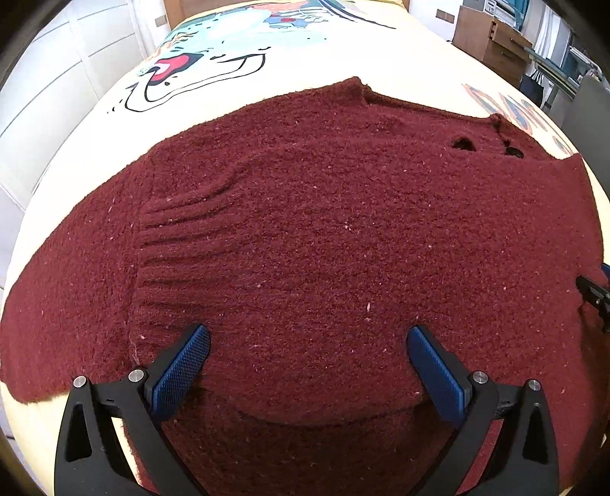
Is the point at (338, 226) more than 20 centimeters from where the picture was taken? no
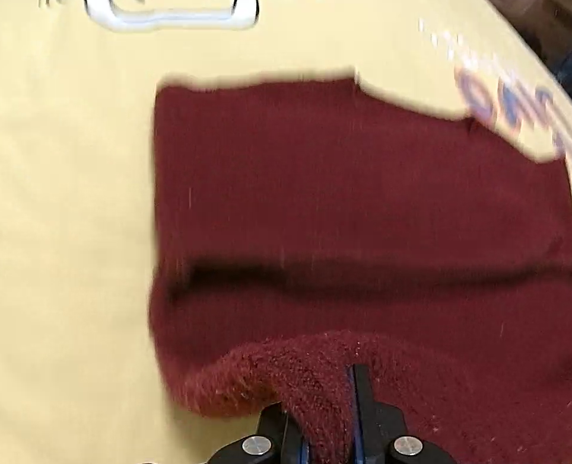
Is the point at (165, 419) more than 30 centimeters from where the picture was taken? no
